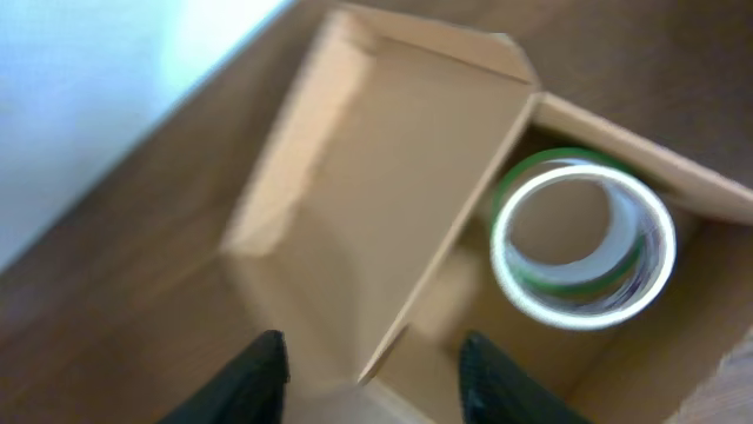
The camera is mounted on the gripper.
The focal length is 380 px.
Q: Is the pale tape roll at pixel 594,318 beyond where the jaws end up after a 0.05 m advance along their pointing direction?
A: Yes
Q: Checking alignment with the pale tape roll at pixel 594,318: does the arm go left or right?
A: Right, judging by the image.
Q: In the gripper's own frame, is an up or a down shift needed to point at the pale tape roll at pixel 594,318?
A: It's down.
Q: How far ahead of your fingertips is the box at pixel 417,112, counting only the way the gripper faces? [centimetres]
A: 19.1 cm along the approach axis.
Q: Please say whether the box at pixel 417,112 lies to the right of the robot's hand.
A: Yes
